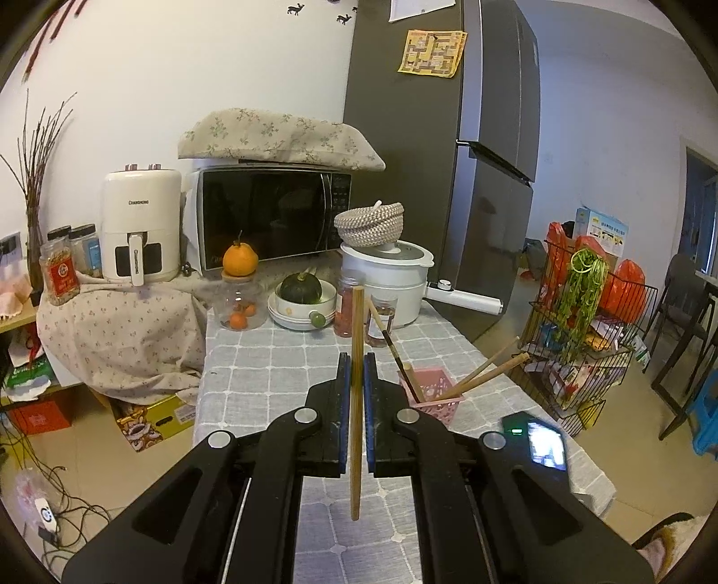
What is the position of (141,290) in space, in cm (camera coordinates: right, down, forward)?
(-52.1, -0.8, 51.4)

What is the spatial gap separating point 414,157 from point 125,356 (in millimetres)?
1011

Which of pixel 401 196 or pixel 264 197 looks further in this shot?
pixel 401 196

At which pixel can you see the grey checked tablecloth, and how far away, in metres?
(269, 360), 0.521 metres

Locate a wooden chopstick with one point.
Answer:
(356, 333)

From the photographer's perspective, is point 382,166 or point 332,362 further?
point 382,166

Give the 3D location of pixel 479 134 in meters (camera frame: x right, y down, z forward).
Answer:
(0.340, -0.451, 0.630)

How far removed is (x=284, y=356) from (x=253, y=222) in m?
0.339

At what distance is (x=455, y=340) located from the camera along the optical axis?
25.54 inches

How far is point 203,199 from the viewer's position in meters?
0.528

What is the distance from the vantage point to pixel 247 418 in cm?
37.8

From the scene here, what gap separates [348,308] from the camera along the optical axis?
1.977 feet

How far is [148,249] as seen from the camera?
51.5cm

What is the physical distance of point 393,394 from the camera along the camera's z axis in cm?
9.2

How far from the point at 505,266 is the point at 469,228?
53.7 cm

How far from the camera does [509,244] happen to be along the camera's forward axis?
1.107 m

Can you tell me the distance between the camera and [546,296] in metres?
0.635

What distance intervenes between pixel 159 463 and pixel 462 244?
1058mm

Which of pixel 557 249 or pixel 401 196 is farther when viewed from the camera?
pixel 401 196
